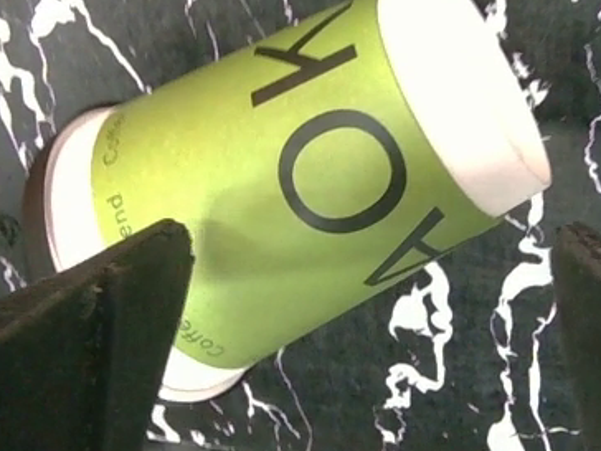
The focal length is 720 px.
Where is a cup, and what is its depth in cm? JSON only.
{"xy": [312, 162], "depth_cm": 15.6}
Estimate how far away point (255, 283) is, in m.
0.16
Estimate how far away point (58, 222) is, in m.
0.17
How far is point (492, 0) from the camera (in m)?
0.20
